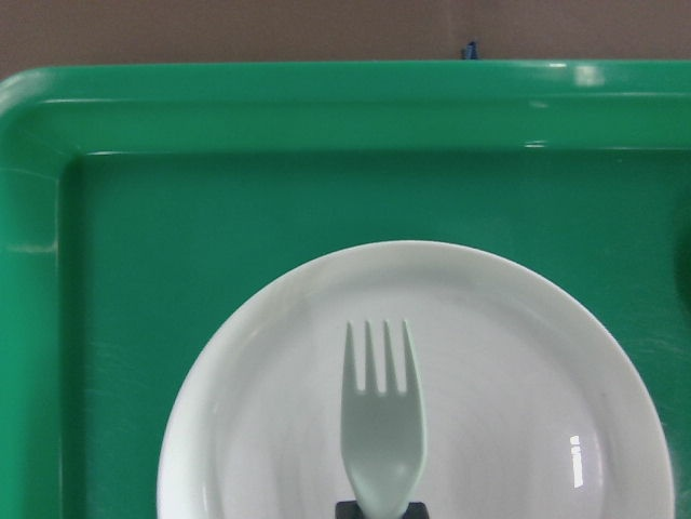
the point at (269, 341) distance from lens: 0.193 meters
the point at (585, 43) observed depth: 0.209 meters
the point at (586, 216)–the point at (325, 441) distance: 0.138 meters
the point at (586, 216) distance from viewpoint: 0.204 meters
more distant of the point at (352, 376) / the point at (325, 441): the point at (325, 441)
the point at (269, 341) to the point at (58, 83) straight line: 0.115 meters
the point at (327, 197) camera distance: 0.206 meters
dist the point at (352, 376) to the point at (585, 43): 0.168 meters
